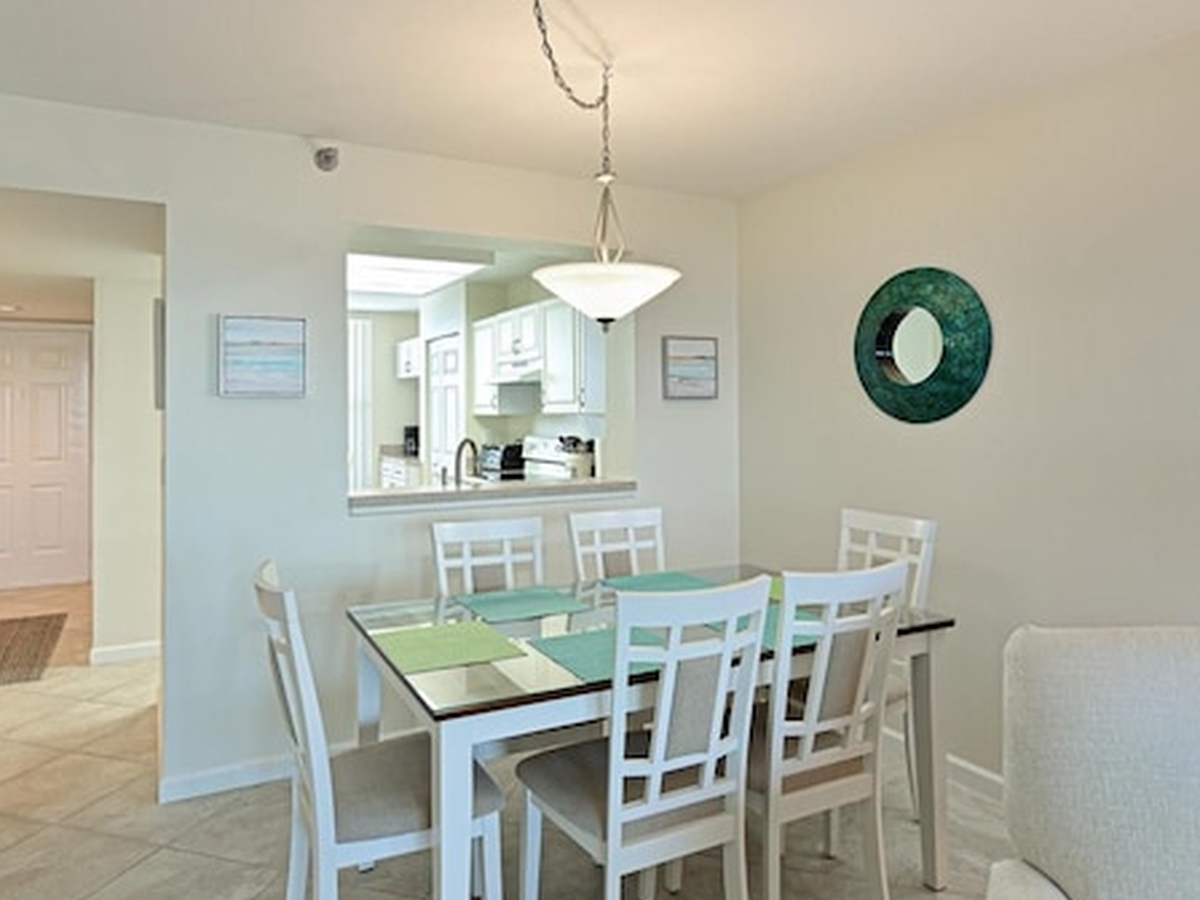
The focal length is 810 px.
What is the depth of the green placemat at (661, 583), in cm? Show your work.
Opposite edges: (601, 583), (719, 583)
True span ≈ 41.1 cm
Apparent span = 719 − 601 = 118 px
Distance = focal length × true span / apparent span = 810 × 41.1 / 118 = 282.1 cm
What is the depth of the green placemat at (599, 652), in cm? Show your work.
Opposite edges: (540, 652), (661, 639)
True span ≈ 31.0 cm
Apparent span = √((661 − 540)² + (652 − 639)²) = 122 px
Distance = focal length × true span / apparent span = 810 × 31.0 / 122 = 205.8 cm
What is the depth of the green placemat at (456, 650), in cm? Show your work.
Opposite edges: (386, 657), (510, 638)
True span ≈ 32.8 cm
Apparent span = √((510 − 386)² + (657 − 638)²) = 125 px
Distance = focal length × true span / apparent span = 810 × 32.8 / 125 = 212.5 cm
